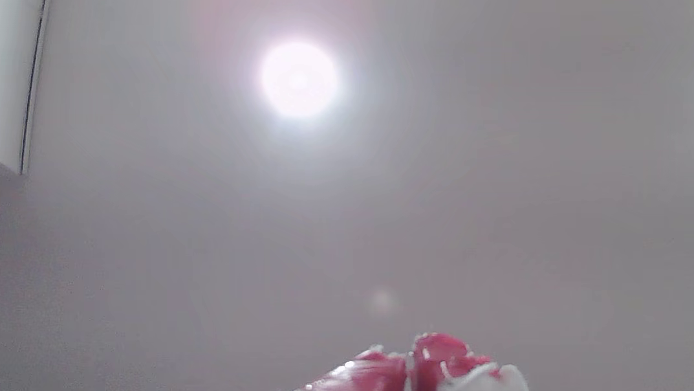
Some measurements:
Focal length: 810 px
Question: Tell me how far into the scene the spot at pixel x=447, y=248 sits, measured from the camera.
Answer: 92.4 cm

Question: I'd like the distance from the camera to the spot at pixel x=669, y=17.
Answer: 96.5 cm

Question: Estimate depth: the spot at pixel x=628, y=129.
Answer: 94.0 cm

